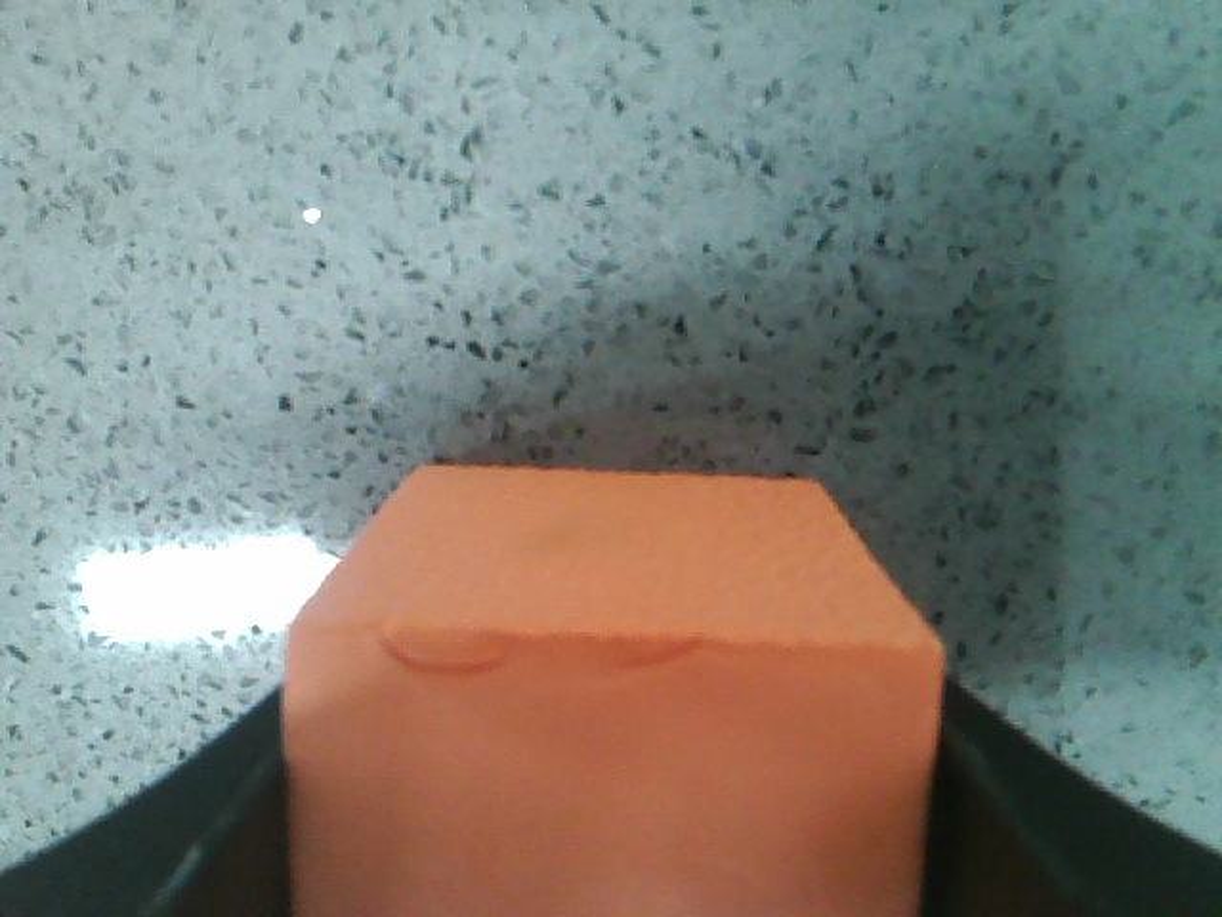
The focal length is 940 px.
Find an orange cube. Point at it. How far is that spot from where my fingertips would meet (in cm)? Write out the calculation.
Where the fingertips would meet: at (628, 694), depth: about 11.7 cm
Orange cube: at (583, 692), depth: about 8.5 cm
Ahead = object depth - fingertip depth = 8.5 - 11.7 = -3.2 cm
Right of the fingertips: about -0.5 cm
Down from the fingertips: about -0.9 cm
Straight-line distance = sqrt(ahead^2 + right^2 + down^2) = sqrt((-3.2)^2 + (-0.5)^2 + (-0.9)^2) = 3.4 cm
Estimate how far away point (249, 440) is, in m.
0.14
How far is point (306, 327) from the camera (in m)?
0.14
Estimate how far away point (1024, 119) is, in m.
0.13
